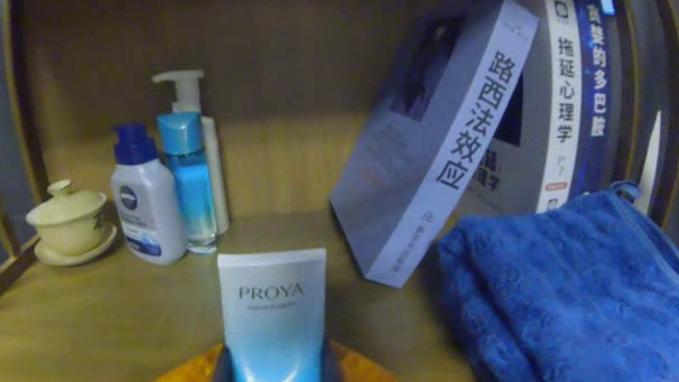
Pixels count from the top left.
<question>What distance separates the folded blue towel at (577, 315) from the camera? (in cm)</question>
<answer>13.8 centimetres</answer>
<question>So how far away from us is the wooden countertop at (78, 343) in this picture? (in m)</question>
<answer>0.178 metres</answer>
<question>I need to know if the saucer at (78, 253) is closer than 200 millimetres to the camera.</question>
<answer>no</answer>
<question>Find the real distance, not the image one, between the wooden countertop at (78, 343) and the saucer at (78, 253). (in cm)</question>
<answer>11.9 centimetres</answer>
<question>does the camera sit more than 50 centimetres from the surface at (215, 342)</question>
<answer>no</answer>
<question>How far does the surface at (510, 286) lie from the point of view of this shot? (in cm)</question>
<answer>16.4 centimetres</answer>
